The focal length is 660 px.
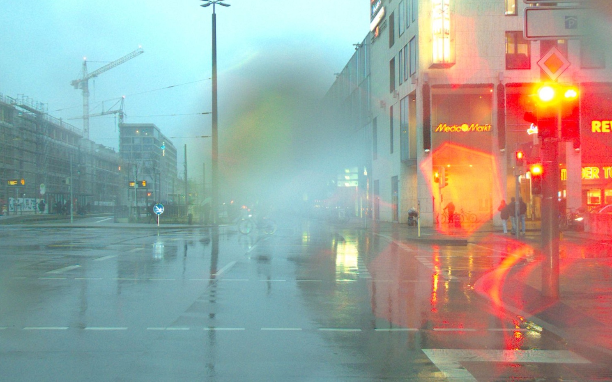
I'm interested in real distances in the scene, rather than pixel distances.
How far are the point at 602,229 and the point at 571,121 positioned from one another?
21.1 m

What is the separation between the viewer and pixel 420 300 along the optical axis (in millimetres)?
45157

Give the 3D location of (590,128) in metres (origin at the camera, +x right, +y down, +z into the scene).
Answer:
(20.84, -4.36, 49.01)

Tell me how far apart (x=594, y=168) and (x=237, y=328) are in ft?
162

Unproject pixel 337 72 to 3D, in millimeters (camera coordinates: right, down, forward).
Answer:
(2606, -9523, 56293)

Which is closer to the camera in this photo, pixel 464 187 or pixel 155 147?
pixel 155 147

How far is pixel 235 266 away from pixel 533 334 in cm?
868

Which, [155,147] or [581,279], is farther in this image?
[155,147]

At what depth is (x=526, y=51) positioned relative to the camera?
10.9 meters

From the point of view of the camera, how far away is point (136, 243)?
38.6 meters

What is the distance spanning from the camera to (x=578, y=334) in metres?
7.81

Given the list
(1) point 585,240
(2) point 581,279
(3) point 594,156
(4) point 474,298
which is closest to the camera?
(4) point 474,298

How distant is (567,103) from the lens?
4603 centimetres

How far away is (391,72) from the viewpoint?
54.8 meters

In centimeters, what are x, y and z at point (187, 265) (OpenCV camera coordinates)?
(-705, 424, 3929)

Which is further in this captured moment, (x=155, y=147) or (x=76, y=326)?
(x=155, y=147)

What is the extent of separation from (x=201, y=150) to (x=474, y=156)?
20793 millimetres

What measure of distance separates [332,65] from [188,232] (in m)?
23.0

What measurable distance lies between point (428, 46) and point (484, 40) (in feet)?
2.95

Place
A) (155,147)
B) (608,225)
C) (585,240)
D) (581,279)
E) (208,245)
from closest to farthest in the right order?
1. (581,279)
2. (585,240)
3. (608,225)
4. (155,147)
5. (208,245)

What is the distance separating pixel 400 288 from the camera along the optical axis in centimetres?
5090

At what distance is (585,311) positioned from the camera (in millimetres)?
9278

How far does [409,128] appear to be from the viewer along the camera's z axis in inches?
1917
